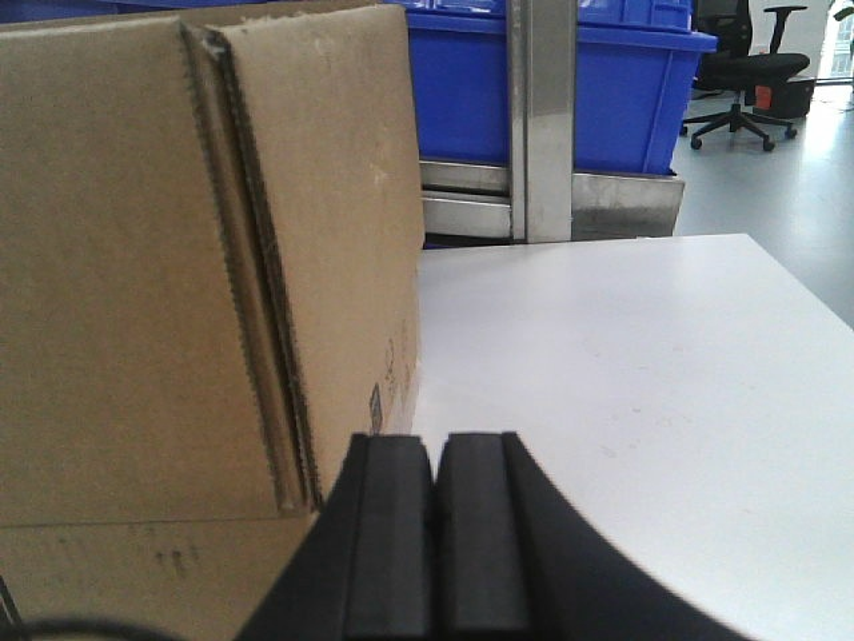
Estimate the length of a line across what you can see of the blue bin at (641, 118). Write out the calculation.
Real size ~ 15.1 cm
Endpoints: (638, 171), (647, 31)
Size in the image = sqrt((647 - 638)**2 + (171 - 31)**2) = 140 px
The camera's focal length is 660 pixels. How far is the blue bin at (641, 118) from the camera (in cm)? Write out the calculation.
Depth = focal length * real size / size in the image = 660 * 15.1 / 140 = 71.2 cm
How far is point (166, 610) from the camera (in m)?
0.218
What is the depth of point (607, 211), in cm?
76.0
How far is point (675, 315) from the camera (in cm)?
55.7
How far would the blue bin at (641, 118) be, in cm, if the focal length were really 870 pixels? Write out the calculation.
Depth = focal length * real size / size in the image = 870 * 15.1 / 140 = 93.8 cm
